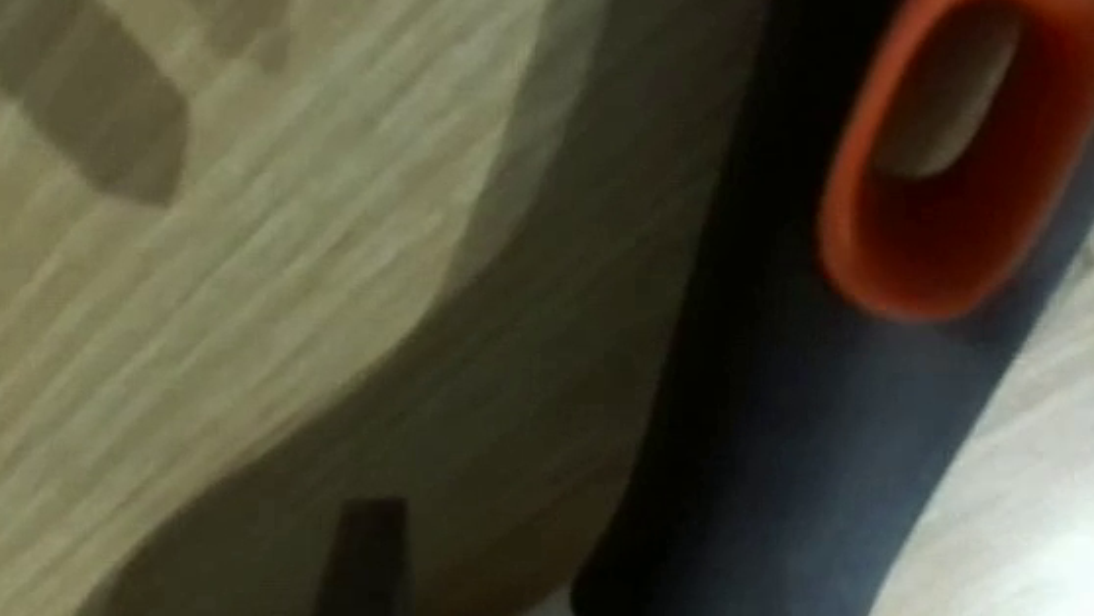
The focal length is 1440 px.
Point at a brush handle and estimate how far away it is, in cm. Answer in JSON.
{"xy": [845, 346], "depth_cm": 14.4}
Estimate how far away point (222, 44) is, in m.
0.169
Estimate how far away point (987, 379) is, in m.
0.149
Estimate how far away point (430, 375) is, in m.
0.194
